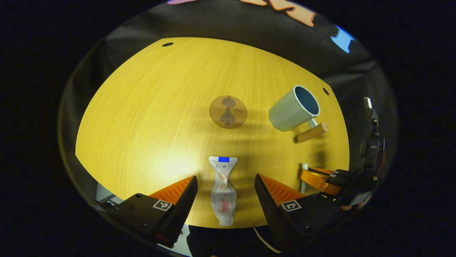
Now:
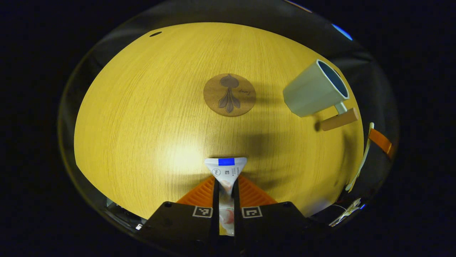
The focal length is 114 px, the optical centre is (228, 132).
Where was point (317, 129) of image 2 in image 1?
[295, 141]
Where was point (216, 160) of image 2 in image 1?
[217, 157]
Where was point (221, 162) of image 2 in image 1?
[220, 159]
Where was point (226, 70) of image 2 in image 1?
[227, 92]
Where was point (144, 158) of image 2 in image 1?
[158, 154]
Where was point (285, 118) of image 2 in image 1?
[268, 131]
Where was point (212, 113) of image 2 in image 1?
[215, 125]
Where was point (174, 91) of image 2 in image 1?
[187, 105]
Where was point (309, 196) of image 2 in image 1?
hidden
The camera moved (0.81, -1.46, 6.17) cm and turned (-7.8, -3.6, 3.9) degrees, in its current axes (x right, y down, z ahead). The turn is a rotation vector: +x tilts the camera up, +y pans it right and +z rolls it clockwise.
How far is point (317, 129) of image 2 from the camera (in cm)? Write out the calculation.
Match in image 1: (295, 141)
Lens distortion: too large to triangulate
Depth: about 17.7 cm
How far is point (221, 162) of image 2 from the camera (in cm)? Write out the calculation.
Match in image 1: (220, 159)
Lens distortion: too large to triangulate
Depth: about 12.8 cm
